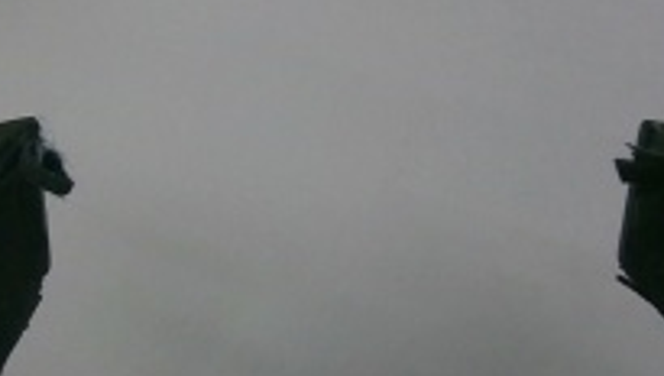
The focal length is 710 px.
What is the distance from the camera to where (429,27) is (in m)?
0.220

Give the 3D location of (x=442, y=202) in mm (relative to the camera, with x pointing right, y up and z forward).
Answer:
(28, -3, 185)

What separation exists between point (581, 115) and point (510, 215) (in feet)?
0.134

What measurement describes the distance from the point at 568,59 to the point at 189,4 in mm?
120

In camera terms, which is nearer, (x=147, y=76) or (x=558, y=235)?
(x=558, y=235)

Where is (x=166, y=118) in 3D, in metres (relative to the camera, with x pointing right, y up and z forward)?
(-0.048, 0.020, 0.199)

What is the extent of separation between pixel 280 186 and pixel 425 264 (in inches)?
1.66

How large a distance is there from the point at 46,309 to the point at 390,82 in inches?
4.38

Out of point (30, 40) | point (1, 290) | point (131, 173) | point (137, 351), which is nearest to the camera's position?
point (1, 290)

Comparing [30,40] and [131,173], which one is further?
[30,40]

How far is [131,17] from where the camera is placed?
0.222 m

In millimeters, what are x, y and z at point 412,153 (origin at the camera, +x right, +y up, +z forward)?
(21, 10, 193)

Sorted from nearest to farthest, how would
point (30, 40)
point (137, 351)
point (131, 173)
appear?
1. point (137, 351)
2. point (131, 173)
3. point (30, 40)

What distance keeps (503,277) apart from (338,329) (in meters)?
0.041

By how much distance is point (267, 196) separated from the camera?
185 millimetres

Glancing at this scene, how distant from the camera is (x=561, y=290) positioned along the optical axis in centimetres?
17.2

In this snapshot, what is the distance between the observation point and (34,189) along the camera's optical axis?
0.292 ft

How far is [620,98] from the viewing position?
20.4 centimetres

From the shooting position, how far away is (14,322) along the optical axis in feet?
0.280

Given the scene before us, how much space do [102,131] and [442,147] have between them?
0.313 ft

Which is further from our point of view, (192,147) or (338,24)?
(338,24)

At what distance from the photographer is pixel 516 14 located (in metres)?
0.223

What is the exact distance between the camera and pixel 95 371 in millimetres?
159
